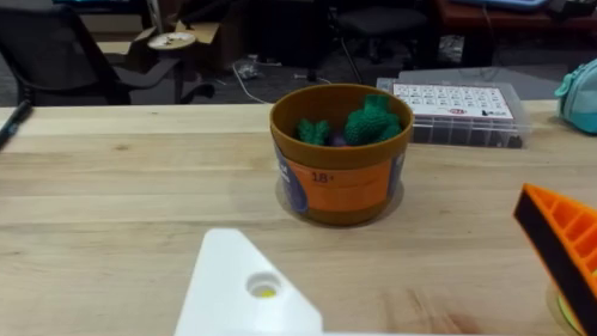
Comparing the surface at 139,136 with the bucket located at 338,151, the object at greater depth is the surface at 139,136.
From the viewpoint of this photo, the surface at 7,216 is 474 mm away.
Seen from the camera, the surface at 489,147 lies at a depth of 551 mm.
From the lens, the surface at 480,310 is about 346 mm away.
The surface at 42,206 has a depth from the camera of 486 mm.
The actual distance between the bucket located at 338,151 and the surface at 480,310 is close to 174 mm.
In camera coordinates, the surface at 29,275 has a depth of 400 mm.
